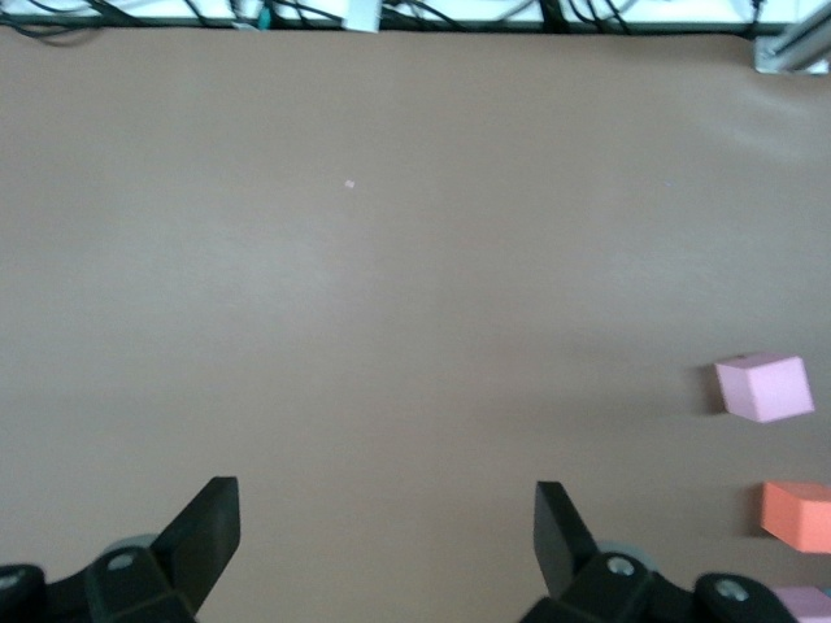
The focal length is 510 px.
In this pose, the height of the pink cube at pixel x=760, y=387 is 2.4 in.
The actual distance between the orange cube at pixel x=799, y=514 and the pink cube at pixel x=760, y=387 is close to 6.0 in.
